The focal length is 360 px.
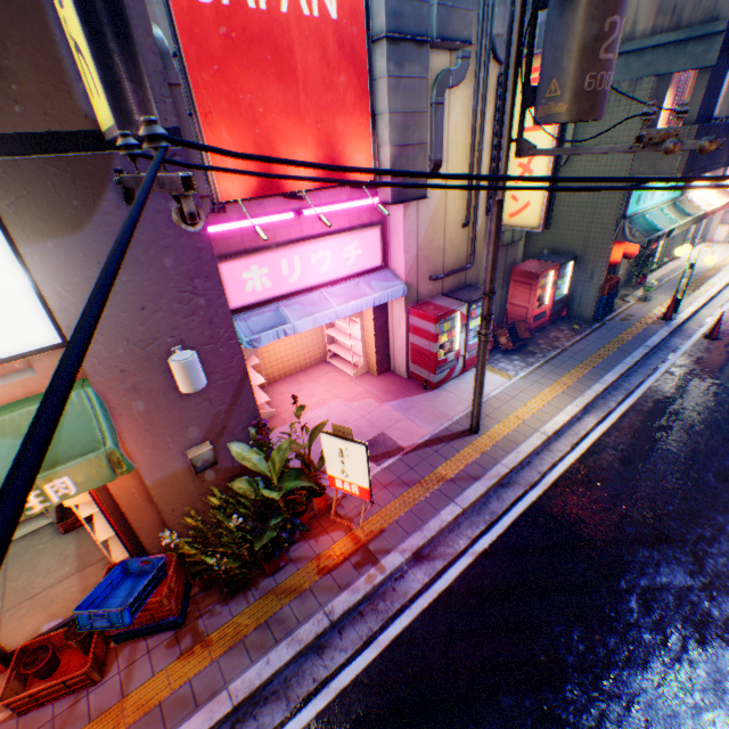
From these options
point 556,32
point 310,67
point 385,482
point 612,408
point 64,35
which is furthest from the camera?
point 612,408

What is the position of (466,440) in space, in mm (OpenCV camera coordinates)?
(2182, 1621, 7801)

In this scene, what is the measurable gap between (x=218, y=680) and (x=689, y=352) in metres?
13.4

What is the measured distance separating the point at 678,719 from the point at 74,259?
7.96 meters

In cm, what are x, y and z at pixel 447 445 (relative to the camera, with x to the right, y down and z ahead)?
(174, 172, 770)

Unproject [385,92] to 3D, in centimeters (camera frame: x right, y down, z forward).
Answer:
(36, -462, 620)

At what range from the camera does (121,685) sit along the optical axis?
179 inches

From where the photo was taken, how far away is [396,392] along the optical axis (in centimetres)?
952

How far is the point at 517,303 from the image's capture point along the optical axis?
11.4m

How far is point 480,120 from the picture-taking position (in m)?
8.11

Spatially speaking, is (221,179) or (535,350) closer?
(221,179)

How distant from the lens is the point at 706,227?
61.3 feet

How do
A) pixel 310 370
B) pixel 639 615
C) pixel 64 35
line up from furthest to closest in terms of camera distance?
1. pixel 310 370
2. pixel 639 615
3. pixel 64 35

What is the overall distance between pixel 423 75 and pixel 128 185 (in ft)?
19.2

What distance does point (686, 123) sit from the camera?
8.91 metres

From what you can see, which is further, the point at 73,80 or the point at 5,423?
the point at 5,423

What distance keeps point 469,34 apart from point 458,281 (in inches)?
198

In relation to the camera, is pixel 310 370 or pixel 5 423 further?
pixel 310 370

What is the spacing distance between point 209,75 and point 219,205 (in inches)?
61.8

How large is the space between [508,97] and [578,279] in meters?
8.86

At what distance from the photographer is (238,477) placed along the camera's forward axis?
5438 millimetres

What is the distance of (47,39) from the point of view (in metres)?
2.83

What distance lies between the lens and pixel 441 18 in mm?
6293
